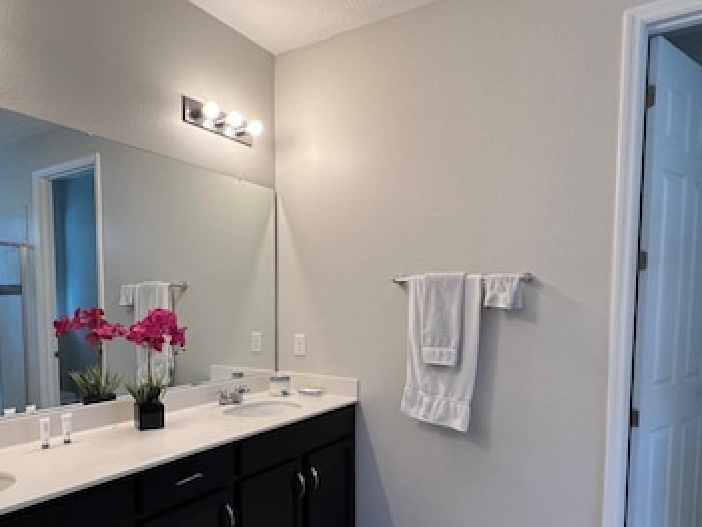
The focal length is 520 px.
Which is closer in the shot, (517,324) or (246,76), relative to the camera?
(517,324)

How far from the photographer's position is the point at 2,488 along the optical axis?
1.41 metres

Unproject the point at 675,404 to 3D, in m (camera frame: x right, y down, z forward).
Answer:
(1.41, 0.63, 2.26)

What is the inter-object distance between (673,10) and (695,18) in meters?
0.09

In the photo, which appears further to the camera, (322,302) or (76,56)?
(322,302)

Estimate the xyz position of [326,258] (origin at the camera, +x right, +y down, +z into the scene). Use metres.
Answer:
(-0.14, 0.00, 2.80)

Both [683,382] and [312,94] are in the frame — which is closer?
[683,382]

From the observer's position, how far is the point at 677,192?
2.27 m

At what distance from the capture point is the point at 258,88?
9.72 feet

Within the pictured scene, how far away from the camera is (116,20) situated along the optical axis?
7.40ft

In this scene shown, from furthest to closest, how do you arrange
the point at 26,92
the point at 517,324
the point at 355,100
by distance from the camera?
the point at 355,100 > the point at 517,324 > the point at 26,92

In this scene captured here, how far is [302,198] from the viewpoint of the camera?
2913 mm

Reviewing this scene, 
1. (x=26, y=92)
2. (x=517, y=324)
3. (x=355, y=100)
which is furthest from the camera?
(x=355, y=100)

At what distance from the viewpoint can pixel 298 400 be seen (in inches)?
103

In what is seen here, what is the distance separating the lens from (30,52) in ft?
6.37

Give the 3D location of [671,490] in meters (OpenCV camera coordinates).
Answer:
(1.42, 1.02, 2.23)

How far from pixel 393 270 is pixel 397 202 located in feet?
1.06

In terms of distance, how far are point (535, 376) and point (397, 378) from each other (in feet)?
2.14

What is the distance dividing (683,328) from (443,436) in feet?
3.73

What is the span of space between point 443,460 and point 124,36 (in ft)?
7.52

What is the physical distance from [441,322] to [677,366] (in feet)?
3.36

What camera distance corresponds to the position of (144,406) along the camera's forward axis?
1.99 meters

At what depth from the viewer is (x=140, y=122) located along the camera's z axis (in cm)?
233
